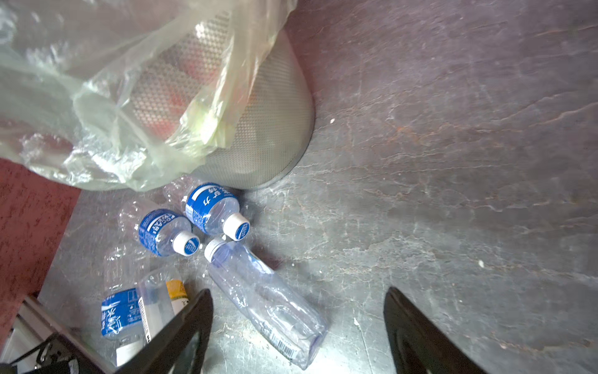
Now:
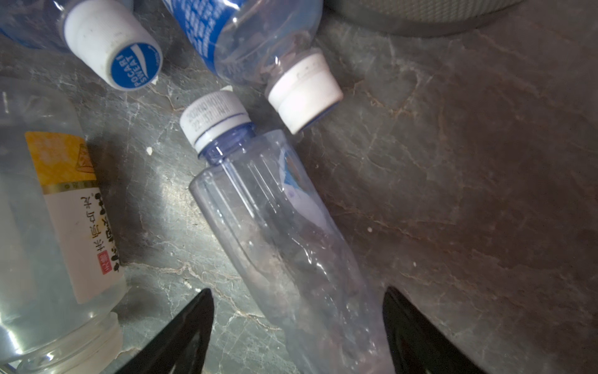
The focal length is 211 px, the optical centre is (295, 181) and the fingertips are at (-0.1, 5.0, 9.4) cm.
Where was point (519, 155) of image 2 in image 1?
[337, 196]
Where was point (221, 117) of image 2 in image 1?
[214, 247]
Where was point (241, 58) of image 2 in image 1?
[215, 227]
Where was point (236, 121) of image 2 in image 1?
[219, 245]
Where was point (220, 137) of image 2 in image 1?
[215, 253]
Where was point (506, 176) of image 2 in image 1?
[337, 208]
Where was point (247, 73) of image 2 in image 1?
[218, 229]
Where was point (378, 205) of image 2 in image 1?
[291, 251]
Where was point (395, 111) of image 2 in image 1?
[281, 209]
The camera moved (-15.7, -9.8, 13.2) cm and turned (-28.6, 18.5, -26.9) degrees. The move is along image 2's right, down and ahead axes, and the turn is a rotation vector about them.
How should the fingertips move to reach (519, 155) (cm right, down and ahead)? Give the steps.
In image 1: (337, 196)
Lens distortion: small
With the camera's turn undone = (337, 196) rotated by (28.6, -18.5, 26.9) degrees = (284, 91)
Parallax in x = 284 - 519 = -235 px
Pixels from centre = 284 - 295 = -11 px
Depth = (focal length * move right - pixels from centre * move ahead) / parallax = (211 * (-15.7) - (-11) * 13.2) / (-235) = (-3312.7 - (-145.2)) / (-235) = -3167.5 / (-235) = 13.5 cm
Right of the camera = (x - centre x) * depth / focal length = (519 - 295) * 13.5 / 211 = 14.3 cm
Down from the camera = (y - centre y) * depth / focal length = (155 - 181) * 13.5 / 211 = -1.7 cm
From the fingertips = (right, down, depth) - fingertips = (14.3, -1.7, 13.5) - (-0.1, 5.0, 9.4) = (14.4, -6.7, 4.1) cm
Between the fingers? no
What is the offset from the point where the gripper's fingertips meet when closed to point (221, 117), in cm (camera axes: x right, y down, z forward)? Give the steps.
In image 1: (214, 247)
Lens distortion: small
With the camera's turn undone = (214, 247) rotated by (28.6, -18.5, 26.9) degrees = (119, 71)
Parallax in x = 119 - 221 = -102 px
Pixels from centre = 119 - 295 = -176 px
Depth = (focal length * move right - pixels from centre * move ahead) / parallax = (211 * (-15.7) - (-176) * 13.2) / (-102) = (-3312.7 - (-2323.2)) / (-102) = -989.5 / (-102) = 9.7 cm
Right of the camera = (x - centre x) * depth / focal length = (221 - 295) * 9.7 / 211 = -3.4 cm
Down from the camera = (y - centre y) * depth / focal length = (117 - 181) * 9.7 / 211 = -2.9 cm
From the fingertips = (right, down, depth) - fingertips = (-3.4, -2.9, 9.7) - (-0.1, 5.0, 9.4) = (-3.3, -7.9, 0.3) cm
Between the fingers? no
